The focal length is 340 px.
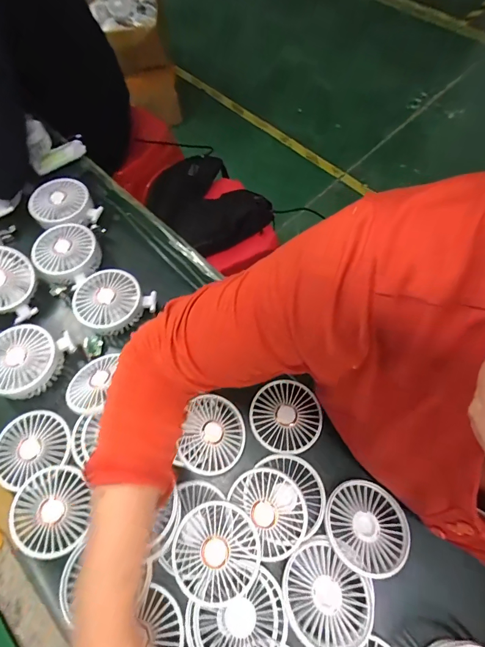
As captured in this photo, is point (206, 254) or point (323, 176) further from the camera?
point (323, 176)

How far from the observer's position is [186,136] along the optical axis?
5.170 feet

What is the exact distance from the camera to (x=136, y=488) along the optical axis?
0.924ft

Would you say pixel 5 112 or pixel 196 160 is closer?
pixel 5 112

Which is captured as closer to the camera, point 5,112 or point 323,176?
point 5,112

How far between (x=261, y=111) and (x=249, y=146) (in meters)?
0.286

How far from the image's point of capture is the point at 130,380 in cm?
31.3

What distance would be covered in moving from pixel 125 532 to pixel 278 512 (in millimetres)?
168

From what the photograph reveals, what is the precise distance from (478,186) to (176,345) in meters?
0.229

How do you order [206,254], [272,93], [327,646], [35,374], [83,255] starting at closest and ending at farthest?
[327,646]
[35,374]
[83,255]
[206,254]
[272,93]

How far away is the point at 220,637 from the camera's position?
32.3cm

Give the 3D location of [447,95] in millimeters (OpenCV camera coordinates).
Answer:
(1092, -1213, 1822)

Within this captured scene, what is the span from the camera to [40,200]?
1.694 feet

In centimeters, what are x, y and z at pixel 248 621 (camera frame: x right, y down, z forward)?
(0.6, 28.3, 32.6)

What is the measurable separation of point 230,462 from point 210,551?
0.284ft

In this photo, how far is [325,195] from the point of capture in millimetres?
1378

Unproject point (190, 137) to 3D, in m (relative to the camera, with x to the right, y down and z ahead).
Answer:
(-0.238, -0.854, 1.574)

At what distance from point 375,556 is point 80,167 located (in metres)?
0.712

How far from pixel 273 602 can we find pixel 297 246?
34.3 centimetres

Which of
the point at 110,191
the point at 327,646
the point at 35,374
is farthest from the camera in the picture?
the point at 110,191

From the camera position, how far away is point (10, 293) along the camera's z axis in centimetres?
46.0

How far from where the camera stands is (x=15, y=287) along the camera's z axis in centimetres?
46.1

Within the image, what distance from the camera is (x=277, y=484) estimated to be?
387mm
